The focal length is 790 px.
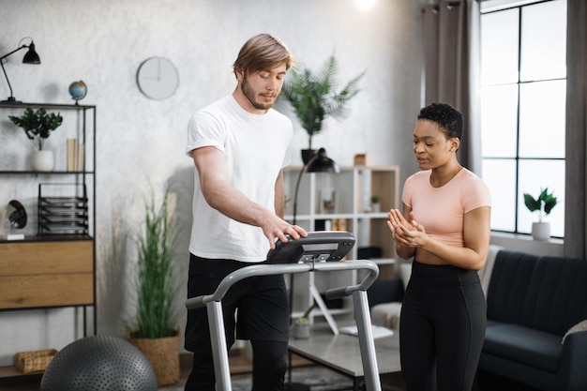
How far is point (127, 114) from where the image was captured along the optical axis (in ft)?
17.5

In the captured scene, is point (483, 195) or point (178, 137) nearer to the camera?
point (483, 195)

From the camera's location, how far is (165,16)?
541cm

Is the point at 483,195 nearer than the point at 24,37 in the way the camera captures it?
Yes

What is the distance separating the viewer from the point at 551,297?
4824 millimetres

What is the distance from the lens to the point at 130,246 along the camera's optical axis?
17.7 feet

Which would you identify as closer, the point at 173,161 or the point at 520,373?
the point at 520,373

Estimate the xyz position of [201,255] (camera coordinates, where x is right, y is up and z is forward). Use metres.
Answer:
(-0.33, -0.22, 2.85)

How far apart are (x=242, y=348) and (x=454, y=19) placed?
2.88 m

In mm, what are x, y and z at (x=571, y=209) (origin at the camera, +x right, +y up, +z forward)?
(1729, -87, 4902)

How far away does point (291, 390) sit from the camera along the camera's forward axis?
4660 millimetres

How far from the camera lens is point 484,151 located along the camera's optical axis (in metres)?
6.01

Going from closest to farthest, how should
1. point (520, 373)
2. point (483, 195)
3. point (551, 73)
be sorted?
point (483, 195) → point (520, 373) → point (551, 73)

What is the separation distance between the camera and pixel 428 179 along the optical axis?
3018 millimetres

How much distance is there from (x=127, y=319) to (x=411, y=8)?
10.7ft

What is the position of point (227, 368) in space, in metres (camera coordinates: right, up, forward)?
(-0.20, -0.52, 2.38)

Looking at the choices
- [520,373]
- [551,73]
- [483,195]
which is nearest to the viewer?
[483,195]

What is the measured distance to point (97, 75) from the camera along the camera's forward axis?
524 cm

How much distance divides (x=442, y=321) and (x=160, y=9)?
3407 mm

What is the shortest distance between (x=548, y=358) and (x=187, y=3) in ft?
10.8

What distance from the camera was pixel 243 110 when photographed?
2.85 metres

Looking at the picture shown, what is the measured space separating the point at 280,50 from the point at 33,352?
10.5 feet

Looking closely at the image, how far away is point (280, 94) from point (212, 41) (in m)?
0.62
